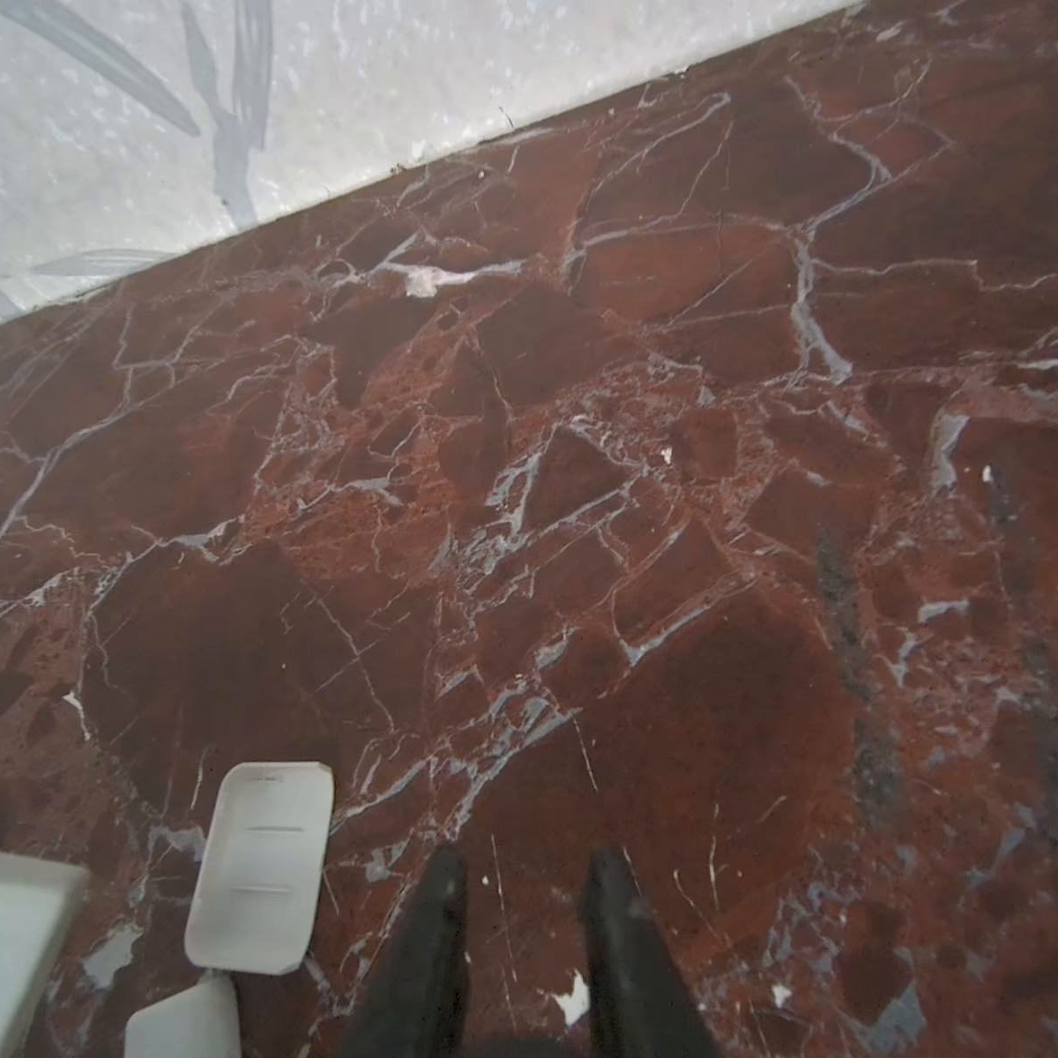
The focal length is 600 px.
Width of the small white cover at x=261, y=872 please. Answer in centimeters. 3.9 cm.
Estimate how far from the lens the small white cover at x=261, y=872 is. Answer in centimeters. 19.2 cm.
